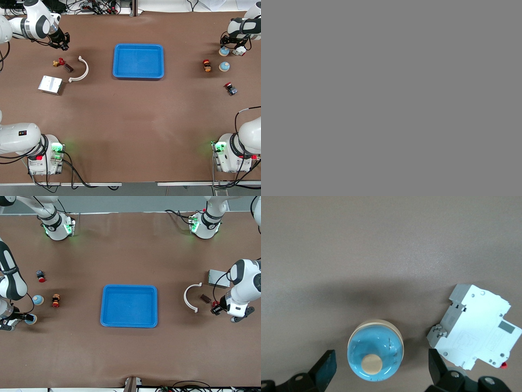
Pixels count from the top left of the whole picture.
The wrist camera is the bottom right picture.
The white breaker at [475, 327] lies to the gripper's right.
Distance from the claw tips to the blue bell at [376, 356] is estimated at 17 mm.
